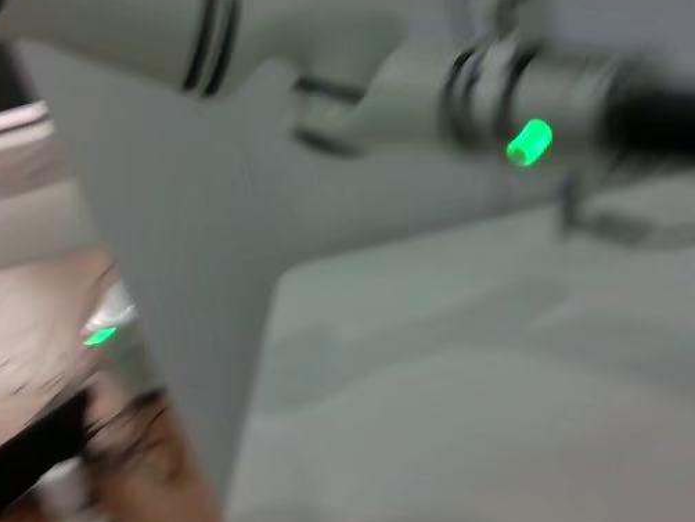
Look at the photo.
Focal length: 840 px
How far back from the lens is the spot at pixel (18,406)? 222.2 cm
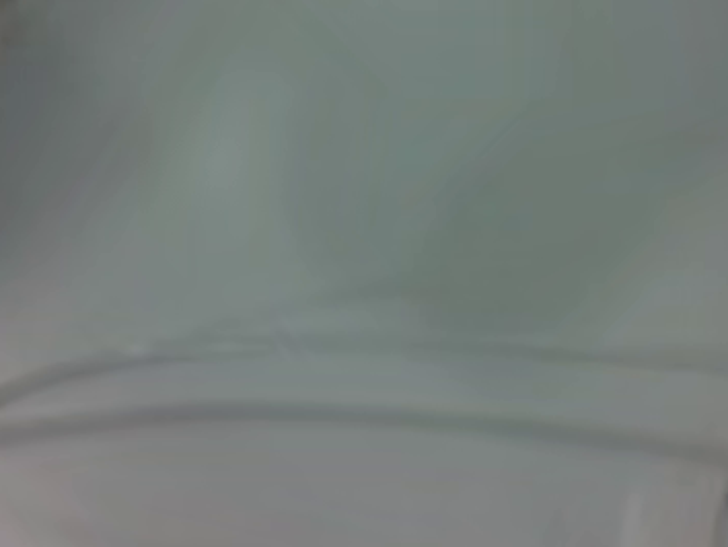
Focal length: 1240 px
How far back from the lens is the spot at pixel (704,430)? 23.5 cm
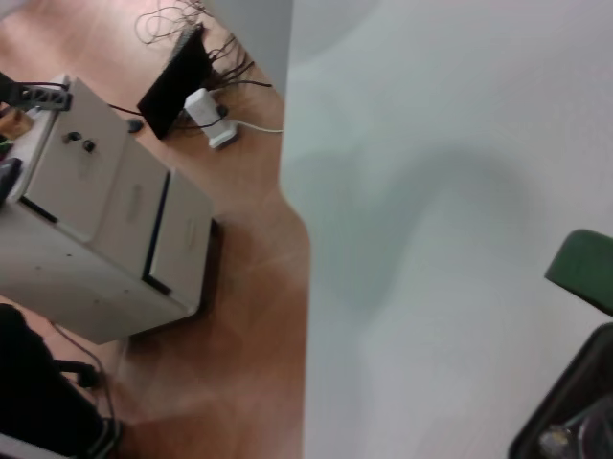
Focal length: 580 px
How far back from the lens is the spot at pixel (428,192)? 27.9 cm
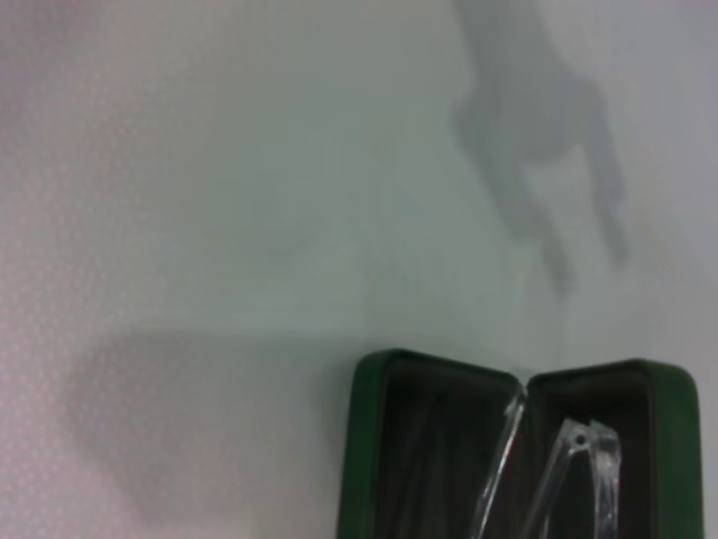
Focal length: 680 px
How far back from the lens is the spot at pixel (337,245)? 21.3 cm
